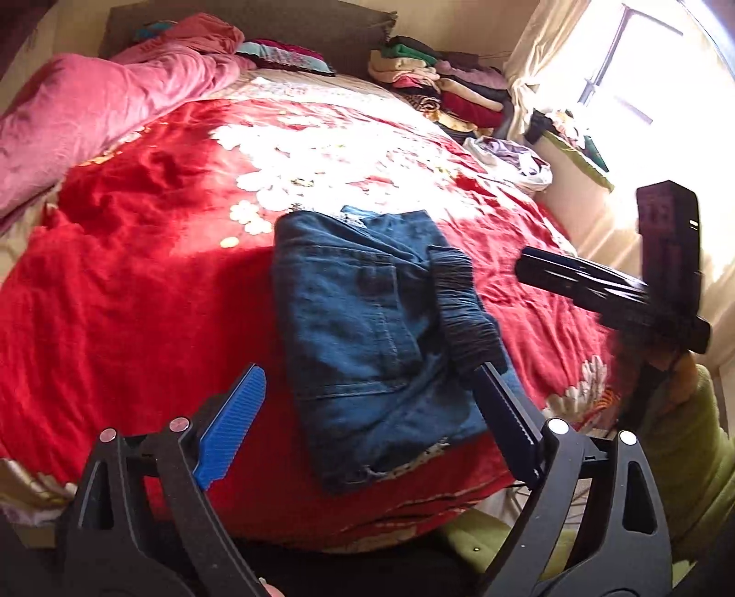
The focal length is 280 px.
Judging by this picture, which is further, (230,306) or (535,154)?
(535,154)

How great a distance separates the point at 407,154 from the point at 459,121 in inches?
57.03

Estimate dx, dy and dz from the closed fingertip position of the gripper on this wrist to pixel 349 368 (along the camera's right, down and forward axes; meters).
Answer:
(-0.009, 0.006, 0.018)

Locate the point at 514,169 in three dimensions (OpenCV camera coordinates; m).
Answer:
(0.840, -0.702, 1.340)

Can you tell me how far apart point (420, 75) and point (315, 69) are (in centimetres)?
63.3

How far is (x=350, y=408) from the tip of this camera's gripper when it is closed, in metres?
0.02

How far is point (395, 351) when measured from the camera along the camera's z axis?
16.0 cm

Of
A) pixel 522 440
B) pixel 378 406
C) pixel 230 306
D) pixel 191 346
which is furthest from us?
pixel 230 306

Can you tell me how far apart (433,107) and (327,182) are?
5.094 ft

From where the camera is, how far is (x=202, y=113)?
45.3 cm

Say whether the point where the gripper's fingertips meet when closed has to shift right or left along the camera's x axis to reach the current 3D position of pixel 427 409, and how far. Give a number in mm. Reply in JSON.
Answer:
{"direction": "right", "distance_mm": 34}

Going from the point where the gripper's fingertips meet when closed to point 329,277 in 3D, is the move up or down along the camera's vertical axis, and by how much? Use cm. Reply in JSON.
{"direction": "up", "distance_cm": 4.5}

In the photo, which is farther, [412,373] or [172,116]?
[172,116]

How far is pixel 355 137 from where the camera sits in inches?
18.62

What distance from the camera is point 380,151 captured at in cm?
45.2

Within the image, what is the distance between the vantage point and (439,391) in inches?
6.00

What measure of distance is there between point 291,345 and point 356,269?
0.218 ft

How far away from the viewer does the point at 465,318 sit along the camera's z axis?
167mm

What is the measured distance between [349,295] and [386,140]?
47.6 centimetres

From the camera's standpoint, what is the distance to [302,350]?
15.2 cm

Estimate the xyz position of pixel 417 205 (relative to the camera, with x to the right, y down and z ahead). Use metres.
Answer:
(0.071, -0.122, 0.375)

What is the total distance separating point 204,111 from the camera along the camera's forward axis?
45.7 cm

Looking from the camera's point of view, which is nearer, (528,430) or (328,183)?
(528,430)

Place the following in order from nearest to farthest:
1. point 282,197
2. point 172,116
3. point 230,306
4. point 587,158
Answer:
point 230,306
point 282,197
point 172,116
point 587,158

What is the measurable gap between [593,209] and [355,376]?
178.6 centimetres

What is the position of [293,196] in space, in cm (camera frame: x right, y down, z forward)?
(-8.0, -10.6, 29.0)

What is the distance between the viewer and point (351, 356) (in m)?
0.15
